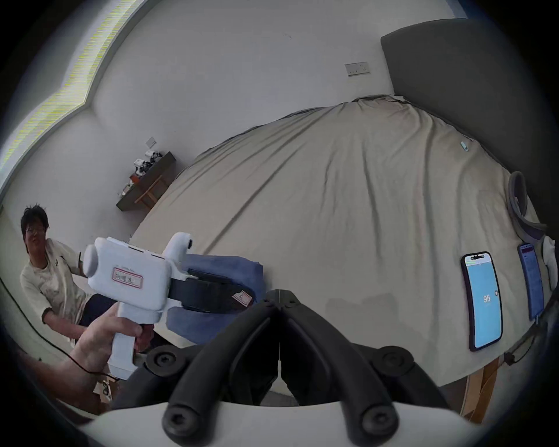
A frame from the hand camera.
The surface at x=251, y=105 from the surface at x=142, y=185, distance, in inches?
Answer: 50.4 in
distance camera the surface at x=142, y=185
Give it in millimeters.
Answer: 1247 mm
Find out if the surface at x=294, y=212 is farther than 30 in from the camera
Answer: Nope
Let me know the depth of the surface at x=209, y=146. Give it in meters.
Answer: 1.472 m
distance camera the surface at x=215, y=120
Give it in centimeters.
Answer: 125.1 cm
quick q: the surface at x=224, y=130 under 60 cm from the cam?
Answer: Nope
